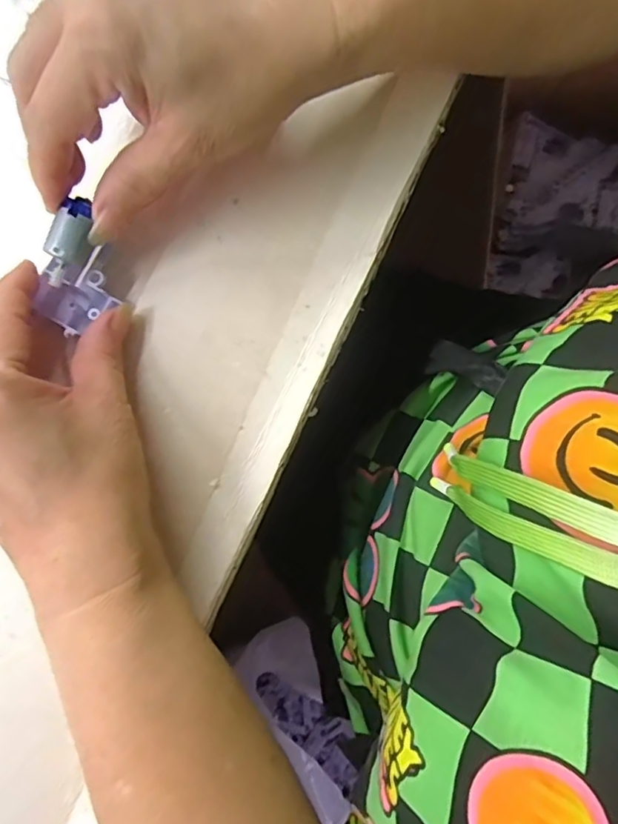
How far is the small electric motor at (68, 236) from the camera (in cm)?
23.8
